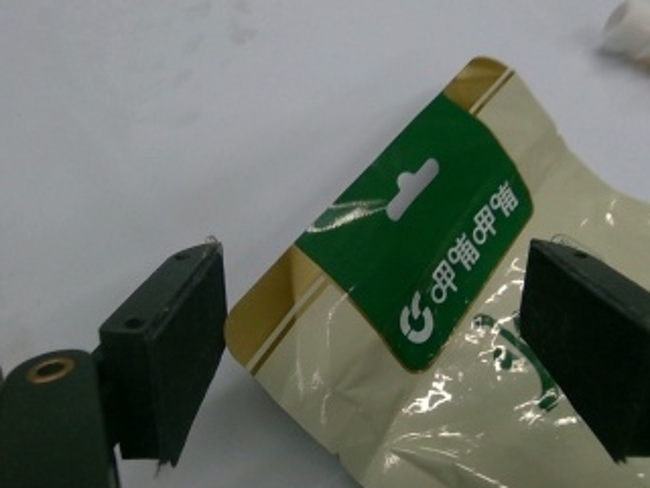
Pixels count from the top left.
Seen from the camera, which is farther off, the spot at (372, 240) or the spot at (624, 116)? The spot at (624, 116).
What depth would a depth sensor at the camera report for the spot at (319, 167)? Estimated at 6.4 in.
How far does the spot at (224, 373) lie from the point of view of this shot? Somewhere near 4.9 in.
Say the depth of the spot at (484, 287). About 5.4 in from the camera.
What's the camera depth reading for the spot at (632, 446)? Somewhere near 2.7 in.
